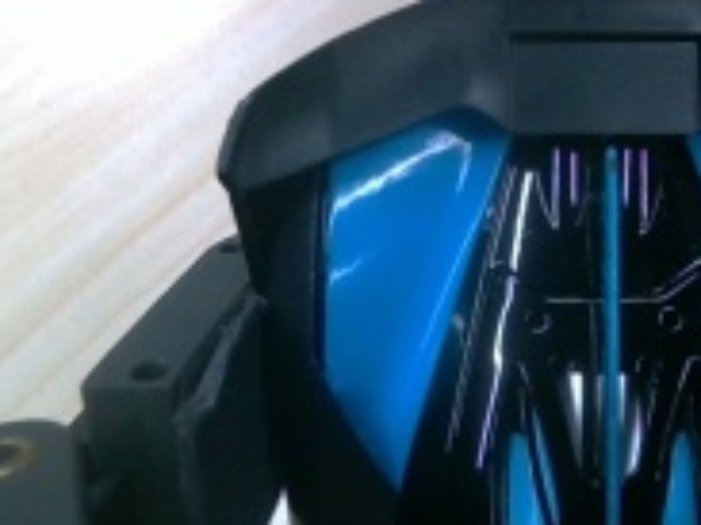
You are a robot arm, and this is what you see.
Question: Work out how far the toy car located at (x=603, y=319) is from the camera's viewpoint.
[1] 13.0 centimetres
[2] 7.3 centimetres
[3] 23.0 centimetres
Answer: 2

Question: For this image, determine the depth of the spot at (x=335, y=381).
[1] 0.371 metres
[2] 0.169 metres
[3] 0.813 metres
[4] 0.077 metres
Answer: 4

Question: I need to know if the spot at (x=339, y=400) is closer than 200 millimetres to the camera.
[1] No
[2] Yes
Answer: 2

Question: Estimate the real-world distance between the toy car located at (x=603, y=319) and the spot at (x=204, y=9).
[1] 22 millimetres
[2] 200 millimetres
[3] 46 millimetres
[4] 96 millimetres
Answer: 2

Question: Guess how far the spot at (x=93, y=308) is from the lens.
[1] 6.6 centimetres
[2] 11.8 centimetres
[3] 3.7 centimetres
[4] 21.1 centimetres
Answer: 4

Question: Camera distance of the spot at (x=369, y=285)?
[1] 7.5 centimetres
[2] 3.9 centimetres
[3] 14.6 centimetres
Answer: 1

